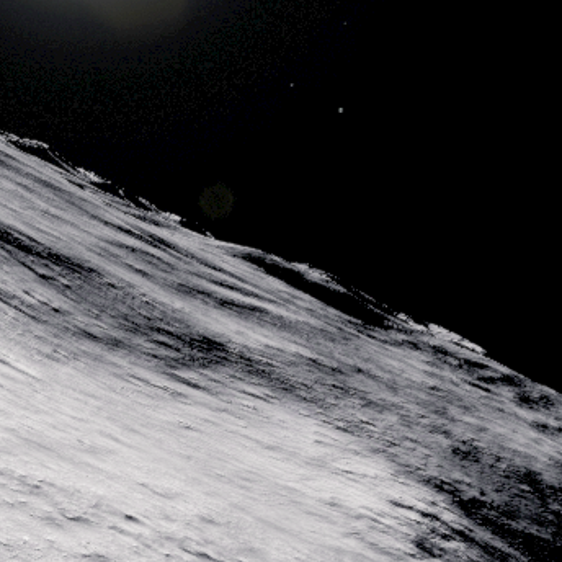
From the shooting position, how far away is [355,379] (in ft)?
194

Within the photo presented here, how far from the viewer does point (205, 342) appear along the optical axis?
42164 millimetres

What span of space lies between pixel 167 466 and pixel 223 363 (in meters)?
25.2

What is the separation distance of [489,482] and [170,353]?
2738 cm

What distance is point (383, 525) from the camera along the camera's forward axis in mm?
18859

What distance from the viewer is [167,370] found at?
30024mm

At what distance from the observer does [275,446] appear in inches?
953

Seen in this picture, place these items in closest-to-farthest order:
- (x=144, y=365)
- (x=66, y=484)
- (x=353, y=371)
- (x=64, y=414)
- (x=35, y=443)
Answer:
(x=66, y=484)
(x=35, y=443)
(x=64, y=414)
(x=144, y=365)
(x=353, y=371)

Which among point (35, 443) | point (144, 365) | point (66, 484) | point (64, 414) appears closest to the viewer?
point (66, 484)

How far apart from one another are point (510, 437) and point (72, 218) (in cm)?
6564

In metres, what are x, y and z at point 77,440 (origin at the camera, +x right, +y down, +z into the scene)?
(-4.69, 3.68, 11.60)

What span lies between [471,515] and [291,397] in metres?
13.5

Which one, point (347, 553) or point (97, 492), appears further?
point (347, 553)

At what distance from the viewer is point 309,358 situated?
6016cm

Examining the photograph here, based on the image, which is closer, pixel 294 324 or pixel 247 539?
pixel 247 539

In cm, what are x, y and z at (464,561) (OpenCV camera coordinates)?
(702, 1087, 2027)

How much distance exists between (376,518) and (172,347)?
812 inches

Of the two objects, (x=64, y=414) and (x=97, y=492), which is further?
(x=64, y=414)

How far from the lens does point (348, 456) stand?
1153 inches

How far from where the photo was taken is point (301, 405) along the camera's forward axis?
36806mm

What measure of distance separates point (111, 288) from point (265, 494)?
31139 millimetres

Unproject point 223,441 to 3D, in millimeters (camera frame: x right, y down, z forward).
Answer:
(-2381, 6525, 20680)

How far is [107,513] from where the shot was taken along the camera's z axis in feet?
26.8
